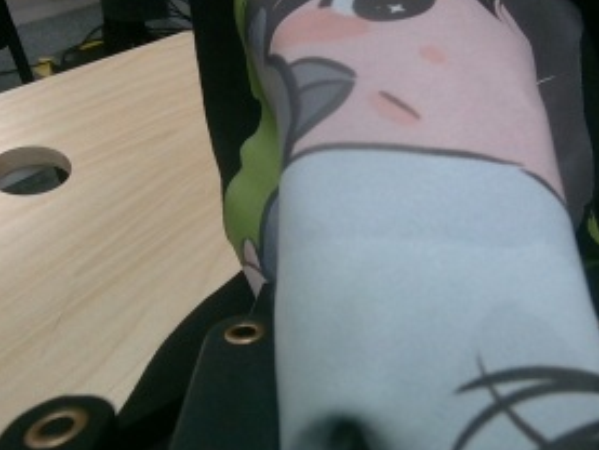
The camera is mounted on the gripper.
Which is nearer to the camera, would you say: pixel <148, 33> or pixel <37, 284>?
pixel <37, 284>

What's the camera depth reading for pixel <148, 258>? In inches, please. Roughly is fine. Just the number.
12

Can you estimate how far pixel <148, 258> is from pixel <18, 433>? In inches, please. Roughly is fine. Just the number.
10

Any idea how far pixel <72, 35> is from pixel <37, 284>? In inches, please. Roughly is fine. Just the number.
61

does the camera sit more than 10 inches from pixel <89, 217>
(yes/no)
Yes

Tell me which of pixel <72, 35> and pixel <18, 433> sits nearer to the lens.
pixel <18, 433>

